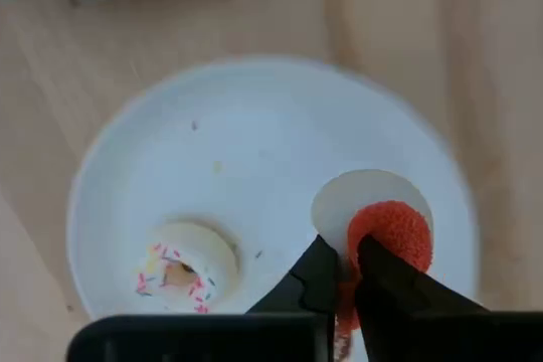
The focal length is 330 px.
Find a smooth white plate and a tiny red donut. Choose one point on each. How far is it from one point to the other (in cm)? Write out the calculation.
Smooth white plate: at (220, 152), depth ≈ 15.6 cm
Tiny red donut: at (388, 220), depth ≈ 9.3 cm
Offset in the image plane ≈ 7.0 cm
Depth offset = 15.6 − 9.3 = 6.3 cm
Total distance = √(offset in the image plane² + depth offset²) = √(7.0² + 6.3²) = 9.4 cm
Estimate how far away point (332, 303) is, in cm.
6.3
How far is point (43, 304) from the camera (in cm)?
19.2
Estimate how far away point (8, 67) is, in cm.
14.9
